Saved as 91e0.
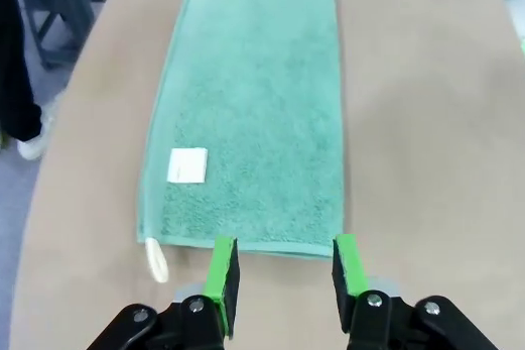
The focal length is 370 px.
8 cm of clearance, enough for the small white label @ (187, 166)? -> Yes.
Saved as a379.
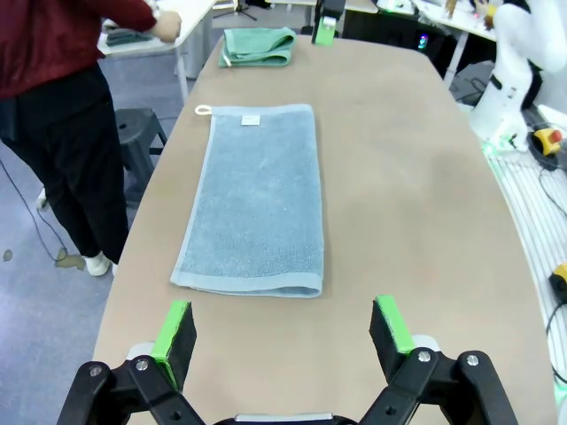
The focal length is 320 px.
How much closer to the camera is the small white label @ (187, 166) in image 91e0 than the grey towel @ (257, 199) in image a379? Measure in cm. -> 14.6 cm.
